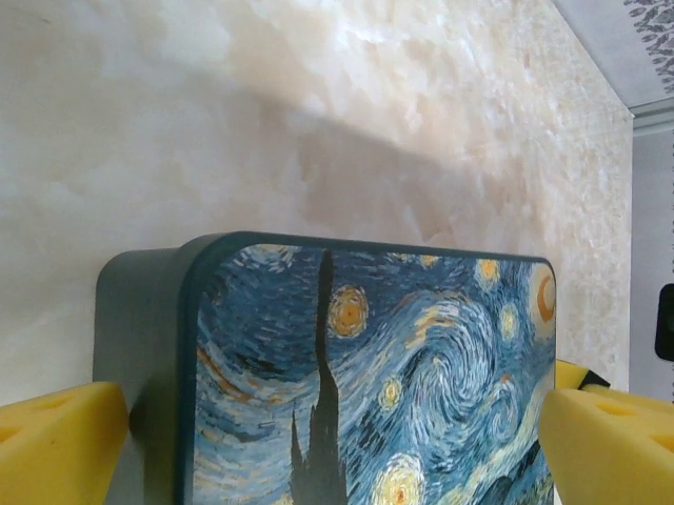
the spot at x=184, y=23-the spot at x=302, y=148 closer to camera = The spot at x=184, y=23
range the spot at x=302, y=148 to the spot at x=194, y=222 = 6.3 centimetres
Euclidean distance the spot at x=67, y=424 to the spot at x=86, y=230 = 7.2 centimetres
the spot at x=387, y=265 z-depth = 10.8 centimetres
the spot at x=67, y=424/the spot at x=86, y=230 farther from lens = The spot at x=86, y=230
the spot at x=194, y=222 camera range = 15.2 centimetres
